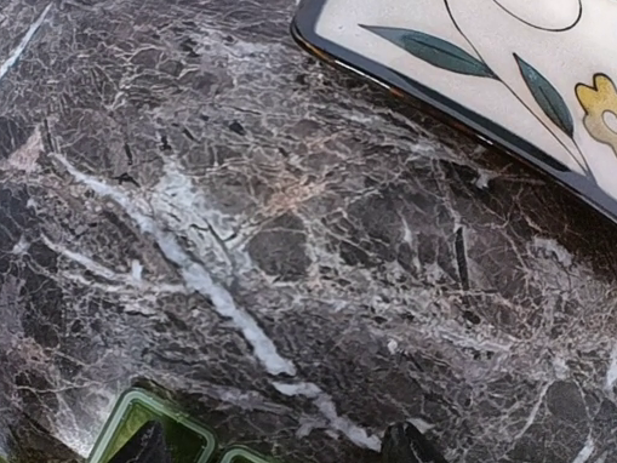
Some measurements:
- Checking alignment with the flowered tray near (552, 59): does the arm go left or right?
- Right
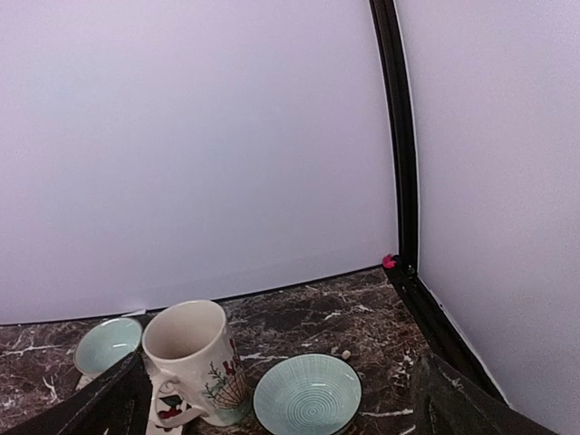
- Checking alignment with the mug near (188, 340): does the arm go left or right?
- Left
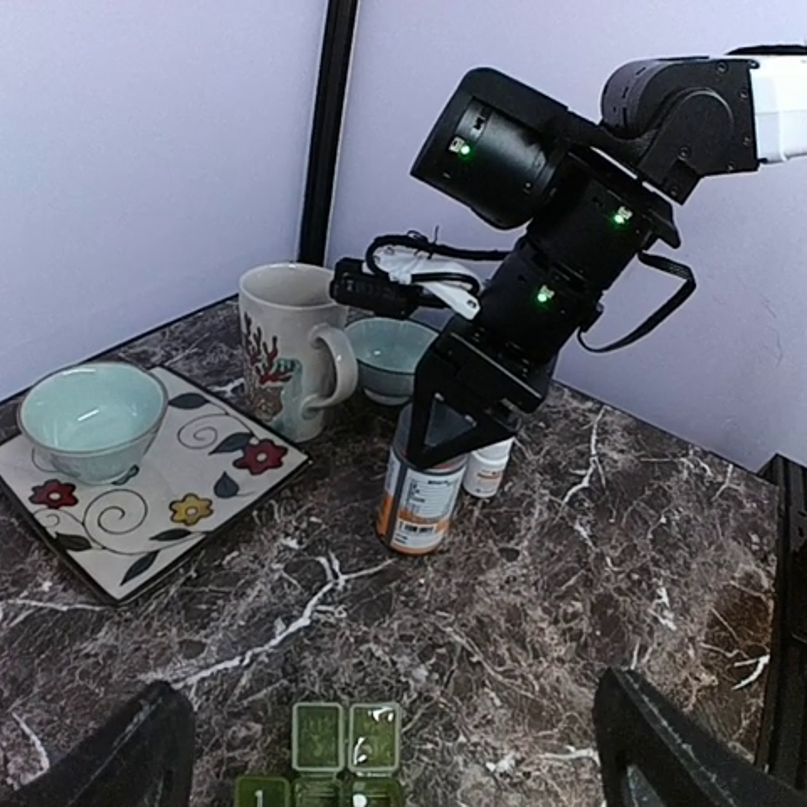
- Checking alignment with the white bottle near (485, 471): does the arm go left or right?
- Right
